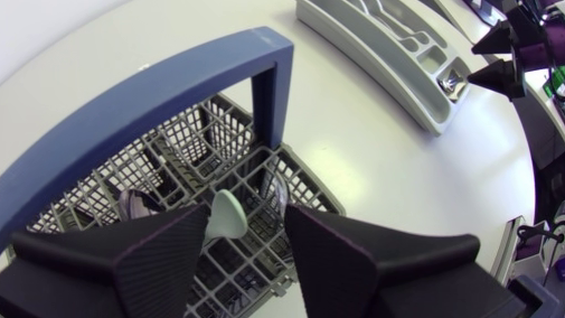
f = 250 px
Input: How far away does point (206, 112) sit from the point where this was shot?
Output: 0.174 m
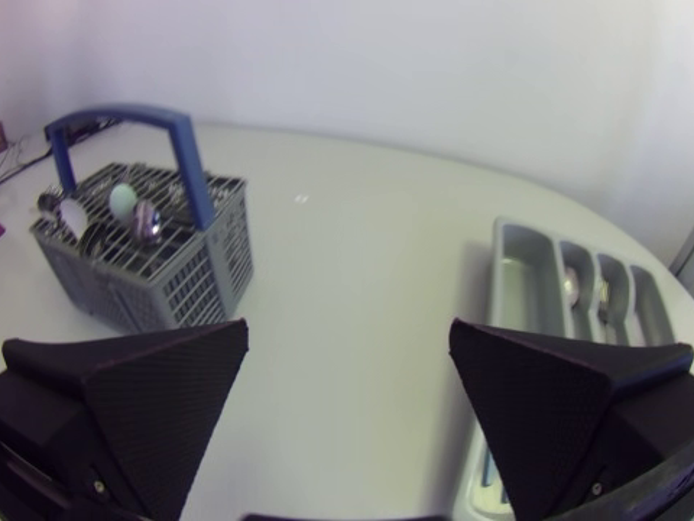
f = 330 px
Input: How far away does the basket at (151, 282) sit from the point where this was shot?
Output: 0.200 m
